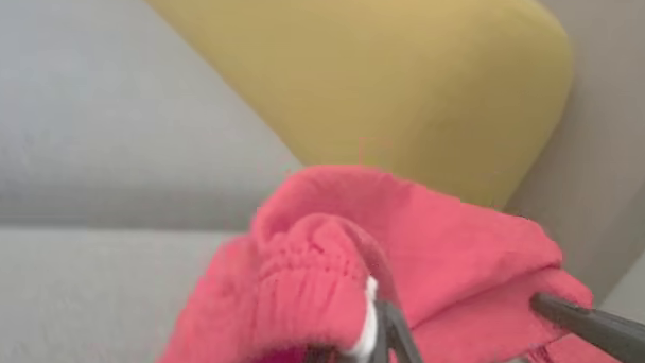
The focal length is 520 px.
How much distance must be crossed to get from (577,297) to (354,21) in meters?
0.62

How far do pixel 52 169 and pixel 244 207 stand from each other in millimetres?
212

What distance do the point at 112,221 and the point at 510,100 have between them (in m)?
0.54

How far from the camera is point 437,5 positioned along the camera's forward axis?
0.72 m

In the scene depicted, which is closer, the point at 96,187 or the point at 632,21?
the point at 96,187

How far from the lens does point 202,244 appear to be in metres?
0.44

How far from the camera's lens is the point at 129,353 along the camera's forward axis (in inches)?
11.66

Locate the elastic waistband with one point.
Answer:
[316,275]

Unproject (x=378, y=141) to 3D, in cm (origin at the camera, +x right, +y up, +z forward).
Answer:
(7.9, 5.4, 75.0)

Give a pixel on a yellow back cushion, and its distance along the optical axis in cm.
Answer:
[359,37], 80.4 cm

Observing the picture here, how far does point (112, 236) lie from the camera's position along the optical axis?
409mm

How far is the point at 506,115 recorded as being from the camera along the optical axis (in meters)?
0.75

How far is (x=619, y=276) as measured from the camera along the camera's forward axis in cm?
97.3

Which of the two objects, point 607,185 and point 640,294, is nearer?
point 607,185

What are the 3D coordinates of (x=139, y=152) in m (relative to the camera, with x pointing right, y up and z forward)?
(-0.201, 0.030, 0.600)

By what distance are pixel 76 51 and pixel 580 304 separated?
0.71 meters

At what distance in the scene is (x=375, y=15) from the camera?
0.79 meters

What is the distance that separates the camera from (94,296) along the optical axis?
333mm
